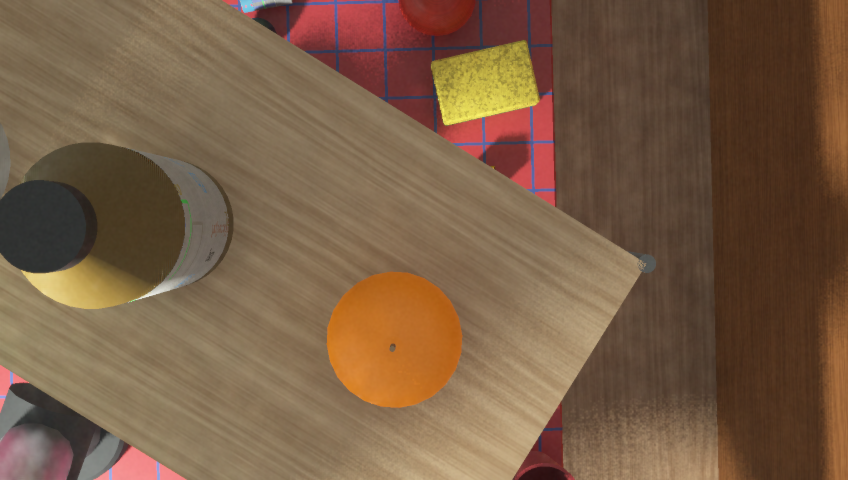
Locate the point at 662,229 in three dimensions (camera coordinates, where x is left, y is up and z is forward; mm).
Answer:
(-408, 18, 1946)

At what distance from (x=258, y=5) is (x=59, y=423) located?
44.3cm

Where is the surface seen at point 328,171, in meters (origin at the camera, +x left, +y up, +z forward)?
(0.046, 0.033, 0.551)

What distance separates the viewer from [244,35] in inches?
21.64

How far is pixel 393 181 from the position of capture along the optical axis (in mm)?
551

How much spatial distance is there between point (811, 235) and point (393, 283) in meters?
1.070

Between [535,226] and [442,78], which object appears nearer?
[535,226]

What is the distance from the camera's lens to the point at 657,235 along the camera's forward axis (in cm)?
194.6

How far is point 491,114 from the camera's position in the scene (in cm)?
113.8

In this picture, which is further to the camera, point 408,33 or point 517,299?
point 408,33

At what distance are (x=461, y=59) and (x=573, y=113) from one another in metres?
0.854

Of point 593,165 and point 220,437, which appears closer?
point 220,437

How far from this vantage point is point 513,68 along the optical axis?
3.665 feet

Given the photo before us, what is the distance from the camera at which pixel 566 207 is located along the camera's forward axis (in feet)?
6.383

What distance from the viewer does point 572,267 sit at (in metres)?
0.552

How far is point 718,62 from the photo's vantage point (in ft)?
6.162

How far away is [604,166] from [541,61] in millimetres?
816
